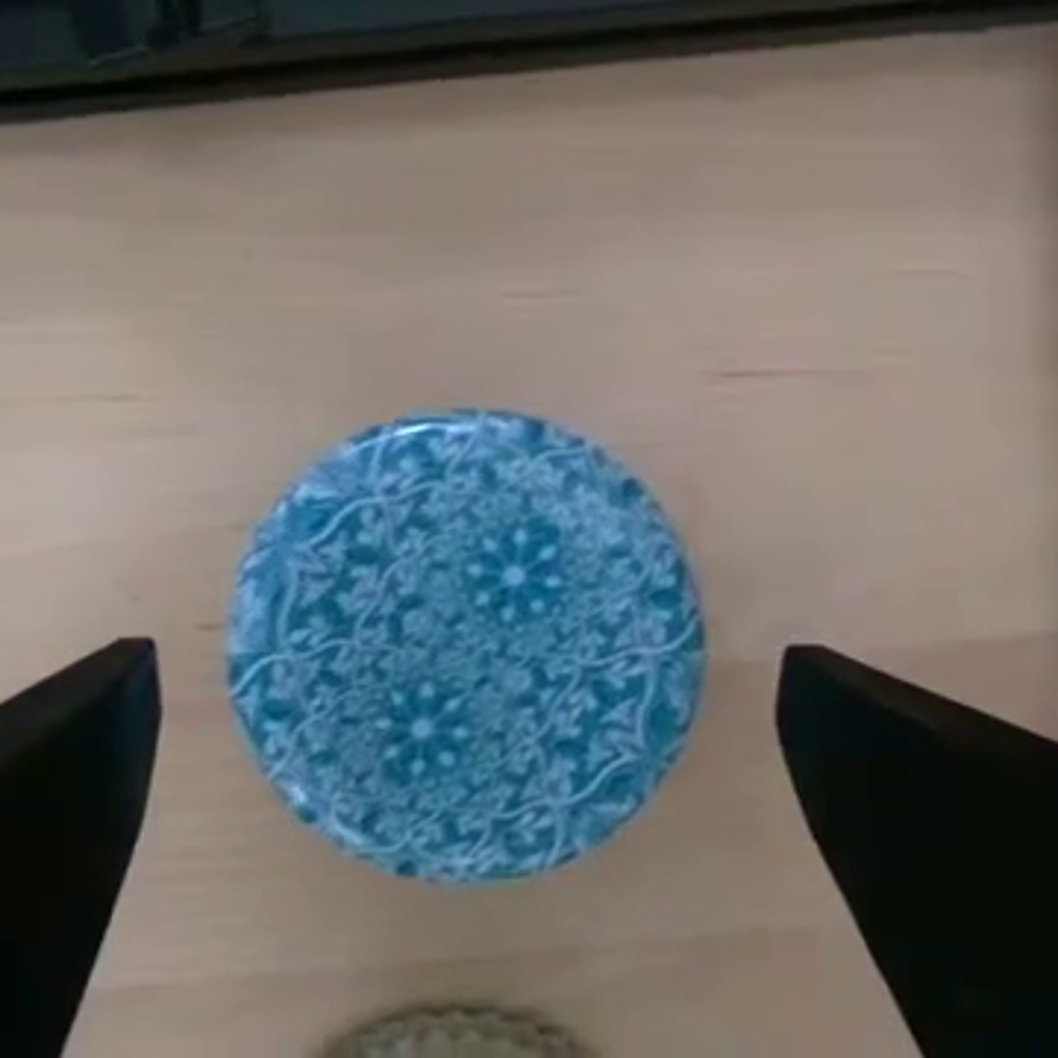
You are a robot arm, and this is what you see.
To grasp the blue holder, what opening width is needed? Tell me briefly. Answer: Probably around 2.4 inches.
